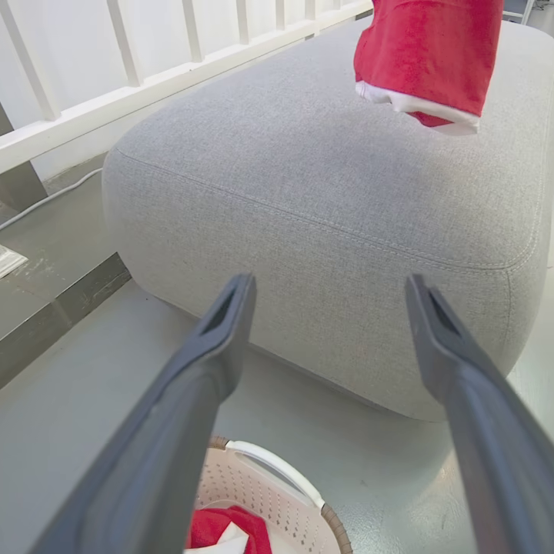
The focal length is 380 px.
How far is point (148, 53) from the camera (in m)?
0.881
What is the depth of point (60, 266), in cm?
64.1
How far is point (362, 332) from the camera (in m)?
0.381
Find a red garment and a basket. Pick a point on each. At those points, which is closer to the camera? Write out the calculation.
Red garment: pixel (426, 48), depth ≈ 29.0 cm
Basket: pixel (248, 479), depth ≈ 40.2 cm
Compare the depths: 29.0 < 40.2
Closer: red garment
